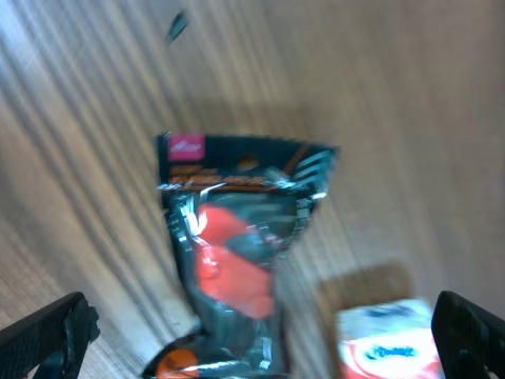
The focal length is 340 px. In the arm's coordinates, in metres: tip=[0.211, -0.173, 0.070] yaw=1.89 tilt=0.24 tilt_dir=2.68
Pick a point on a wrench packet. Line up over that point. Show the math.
Wrench packet: pixel (244, 184)
Spot straight below the gripper: (236, 224)
Gap right in the image ≈ 0.004 m
Gap up in the image ≈ 0.018 m
Image right, in the arm's axes = (cos(yaw), sin(yaw)) = (cos(1.89), sin(1.89)) = (-0.314, 0.949)
Image up, in the arm's axes = (-sin(yaw), cos(yaw)) = (-0.949, -0.314)
Move = gap right × image right + gap up × image up = 0.004 × (-0.314, 0.949) + 0.018 × (-0.949, -0.314) = (-0.018, -0.002) m
Target = tip + move = (0.211, -0.173) + (-0.018, -0.002) = (0.193, -0.175) m
Distance to move = √((-0.018)² + (-0.002)²) = 0.018 m
Lined up before moving (within 0.02 m)? 0.018 < 0.02, so yes
